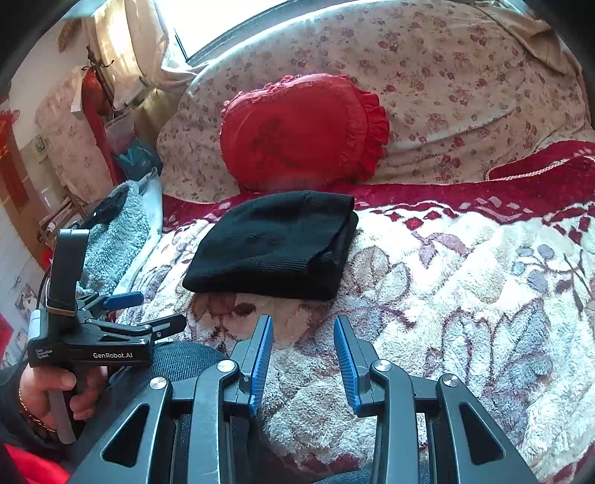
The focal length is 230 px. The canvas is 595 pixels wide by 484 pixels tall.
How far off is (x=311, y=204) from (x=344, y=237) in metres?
0.06

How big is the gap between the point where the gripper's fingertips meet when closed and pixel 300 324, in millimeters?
89

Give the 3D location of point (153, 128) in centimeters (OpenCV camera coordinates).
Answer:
(-91.4, -83.5, 104.1)

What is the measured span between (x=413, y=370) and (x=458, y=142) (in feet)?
1.57

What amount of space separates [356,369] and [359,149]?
0.45 metres

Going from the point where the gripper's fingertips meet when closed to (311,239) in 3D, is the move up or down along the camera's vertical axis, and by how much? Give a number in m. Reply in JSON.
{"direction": "up", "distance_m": 0.059}

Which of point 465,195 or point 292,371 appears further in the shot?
point 465,195

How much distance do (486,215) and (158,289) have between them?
0.53m

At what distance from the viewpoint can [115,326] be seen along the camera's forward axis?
142 mm

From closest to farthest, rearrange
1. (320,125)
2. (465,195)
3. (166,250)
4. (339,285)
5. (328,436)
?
(328,436)
(339,285)
(465,195)
(320,125)
(166,250)

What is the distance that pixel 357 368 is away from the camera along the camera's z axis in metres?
0.08

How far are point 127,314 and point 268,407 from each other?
34.9 centimetres

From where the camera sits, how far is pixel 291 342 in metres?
0.21

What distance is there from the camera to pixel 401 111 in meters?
0.41

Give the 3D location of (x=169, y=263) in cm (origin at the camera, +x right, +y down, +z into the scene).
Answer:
(-25.5, 0.2, 39.8)

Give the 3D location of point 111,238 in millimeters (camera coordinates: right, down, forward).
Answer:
(-509, -64, 467)

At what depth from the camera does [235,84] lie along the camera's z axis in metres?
0.57

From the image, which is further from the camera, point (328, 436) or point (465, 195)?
point (465, 195)

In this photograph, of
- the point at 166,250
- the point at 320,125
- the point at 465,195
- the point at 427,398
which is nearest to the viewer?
the point at 427,398

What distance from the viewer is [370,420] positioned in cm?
14.0

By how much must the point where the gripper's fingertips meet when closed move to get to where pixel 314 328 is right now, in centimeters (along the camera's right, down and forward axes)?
(1.2, 2.5, 7.8)

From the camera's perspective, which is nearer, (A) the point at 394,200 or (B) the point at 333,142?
(A) the point at 394,200

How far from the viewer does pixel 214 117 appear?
0.67m

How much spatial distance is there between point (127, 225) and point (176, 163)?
1.497ft

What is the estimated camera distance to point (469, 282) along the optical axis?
0.576 feet

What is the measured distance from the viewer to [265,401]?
0.18m

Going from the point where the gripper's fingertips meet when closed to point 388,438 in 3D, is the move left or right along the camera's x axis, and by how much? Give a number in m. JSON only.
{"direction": "right", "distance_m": 0.023}
